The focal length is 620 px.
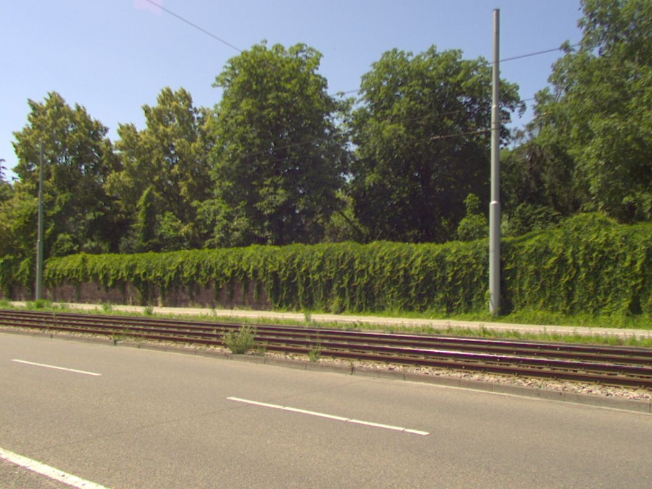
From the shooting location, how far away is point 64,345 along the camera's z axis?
47.9ft

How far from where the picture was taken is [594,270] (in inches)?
779

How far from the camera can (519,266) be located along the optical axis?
21.2 m

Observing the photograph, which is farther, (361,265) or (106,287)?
(106,287)

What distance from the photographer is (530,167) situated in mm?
42665

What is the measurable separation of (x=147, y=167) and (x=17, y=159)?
31.3 feet

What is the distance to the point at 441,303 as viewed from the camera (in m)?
22.9

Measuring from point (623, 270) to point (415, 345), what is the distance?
8.21 metres

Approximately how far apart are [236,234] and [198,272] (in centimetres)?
261

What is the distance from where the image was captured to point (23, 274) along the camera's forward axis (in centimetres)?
4230

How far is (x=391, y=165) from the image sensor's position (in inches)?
1242

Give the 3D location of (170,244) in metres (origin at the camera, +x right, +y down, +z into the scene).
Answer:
(-10.76, 0.00, 42.14)

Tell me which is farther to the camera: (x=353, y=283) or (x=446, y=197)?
(x=446, y=197)

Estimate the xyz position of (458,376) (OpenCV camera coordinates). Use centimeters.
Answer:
(202, 198, 956)

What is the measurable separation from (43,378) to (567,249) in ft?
54.0

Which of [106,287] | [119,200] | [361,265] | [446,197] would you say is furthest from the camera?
[119,200]

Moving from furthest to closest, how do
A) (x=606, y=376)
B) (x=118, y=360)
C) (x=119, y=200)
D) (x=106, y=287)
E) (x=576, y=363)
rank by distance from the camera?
1. (x=119, y=200)
2. (x=106, y=287)
3. (x=118, y=360)
4. (x=576, y=363)
5. (x=606, y=376)

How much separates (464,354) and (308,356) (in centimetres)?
367

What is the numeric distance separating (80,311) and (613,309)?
25473 mm

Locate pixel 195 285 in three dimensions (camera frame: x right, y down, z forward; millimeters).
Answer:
(-6803, 2072, 31662)

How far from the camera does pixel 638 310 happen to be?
1898 centimetres

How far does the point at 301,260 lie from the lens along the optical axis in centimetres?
2697

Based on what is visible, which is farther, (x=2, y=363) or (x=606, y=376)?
(x=2, y=363)
